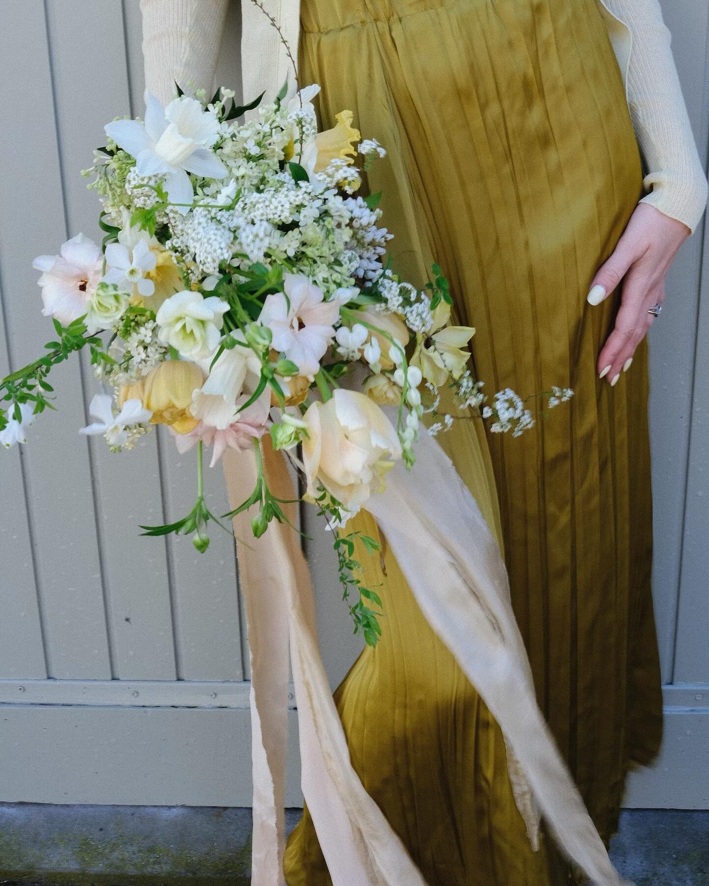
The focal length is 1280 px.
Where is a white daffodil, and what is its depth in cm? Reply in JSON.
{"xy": [172, 144], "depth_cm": 105.0}
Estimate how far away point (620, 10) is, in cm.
141.6
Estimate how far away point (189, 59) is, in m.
1.354
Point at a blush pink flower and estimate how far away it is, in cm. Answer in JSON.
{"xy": [301, 322], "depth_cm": 109.2}
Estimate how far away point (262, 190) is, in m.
1.092
